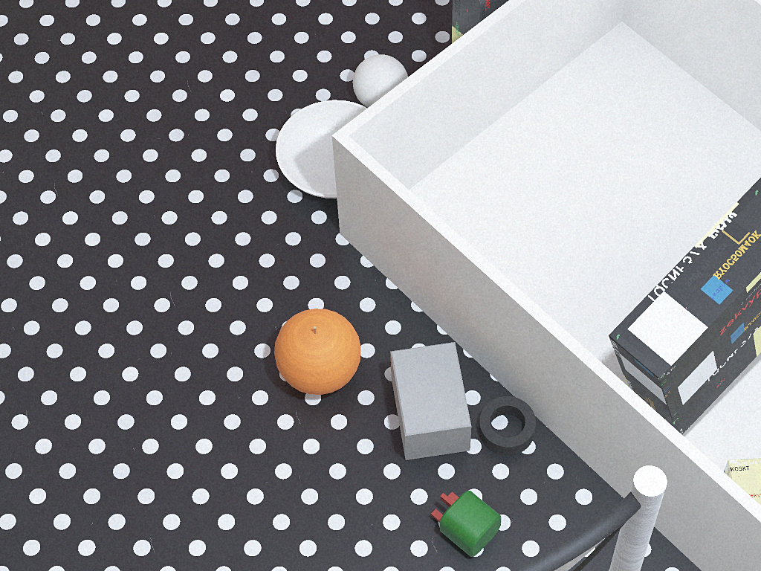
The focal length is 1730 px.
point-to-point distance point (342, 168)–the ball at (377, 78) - 0.6ft
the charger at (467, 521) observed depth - 4.9ft
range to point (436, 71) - 5.2ft
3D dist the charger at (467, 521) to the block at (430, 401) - 0.4ft
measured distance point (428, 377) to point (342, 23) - 1.5ft
